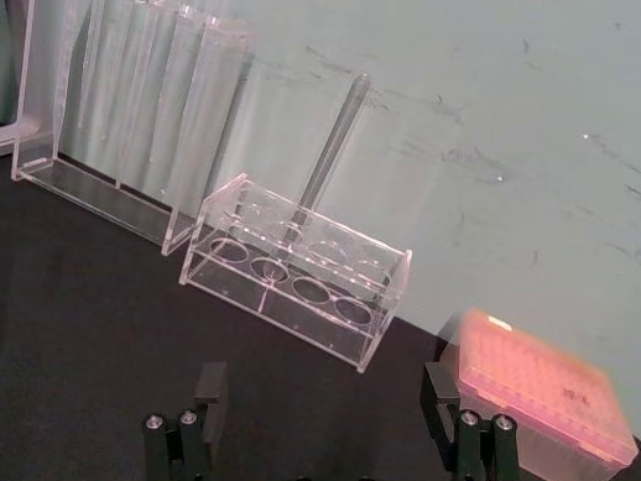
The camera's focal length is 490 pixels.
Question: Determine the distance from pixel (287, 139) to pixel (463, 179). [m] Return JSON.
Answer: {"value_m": 0.146}

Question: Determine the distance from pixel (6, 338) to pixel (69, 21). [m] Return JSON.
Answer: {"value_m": 0.239}

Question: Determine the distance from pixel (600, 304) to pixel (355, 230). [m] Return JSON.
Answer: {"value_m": 0.203}

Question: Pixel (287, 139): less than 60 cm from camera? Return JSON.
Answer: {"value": true}

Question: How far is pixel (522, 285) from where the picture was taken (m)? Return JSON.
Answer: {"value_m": 0.404}

